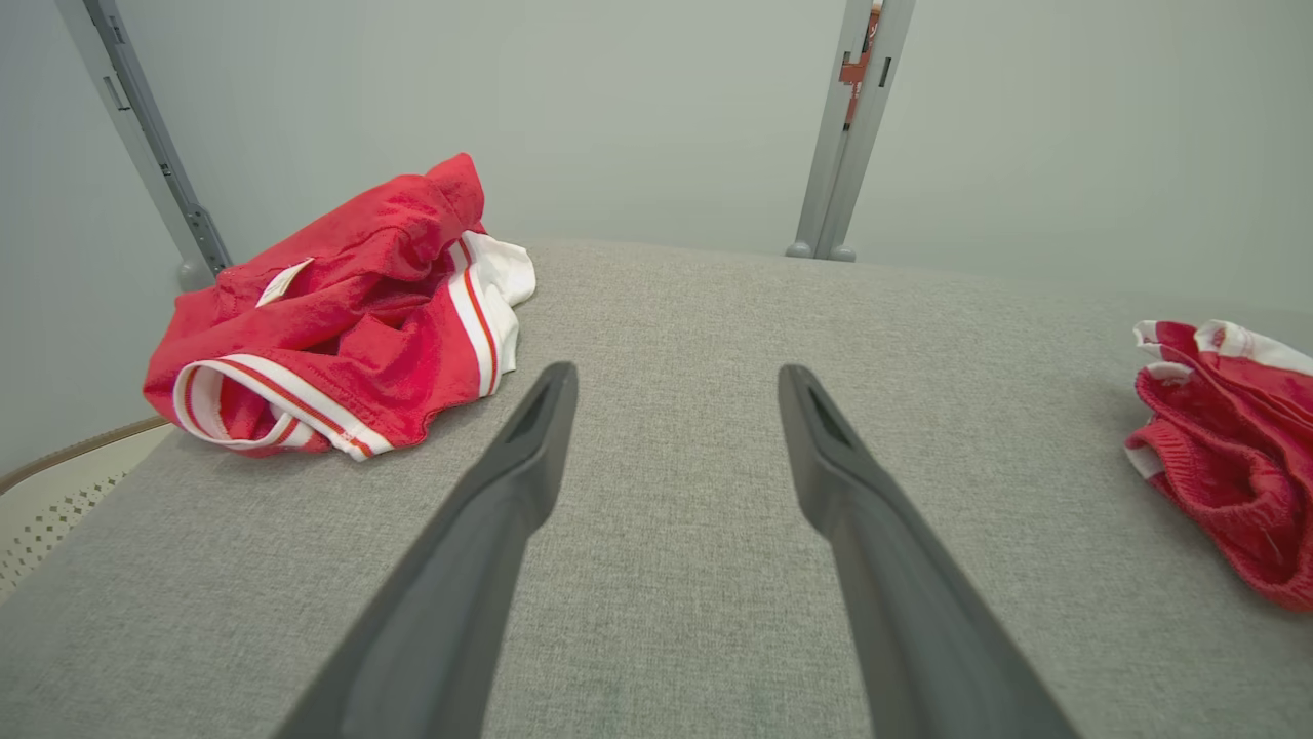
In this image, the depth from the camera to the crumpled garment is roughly 25.3 cm.
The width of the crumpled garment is 21.4 cm.
